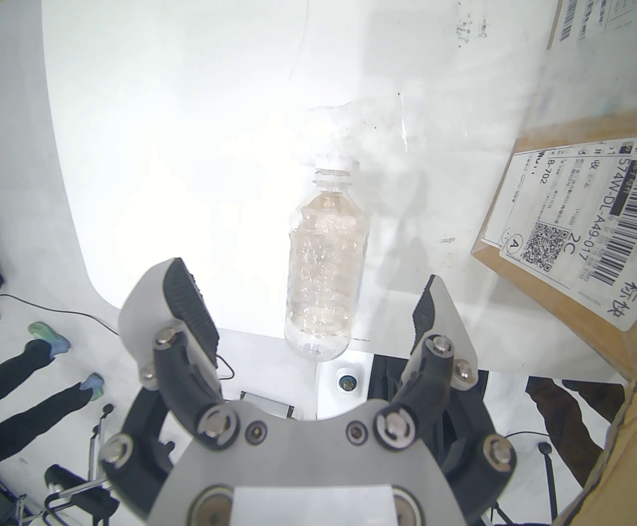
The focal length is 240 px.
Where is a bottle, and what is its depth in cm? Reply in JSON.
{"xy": [328, 229], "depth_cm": 18.7}
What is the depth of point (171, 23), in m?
0.190
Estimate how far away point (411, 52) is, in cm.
17.6
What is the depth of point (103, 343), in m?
1.263
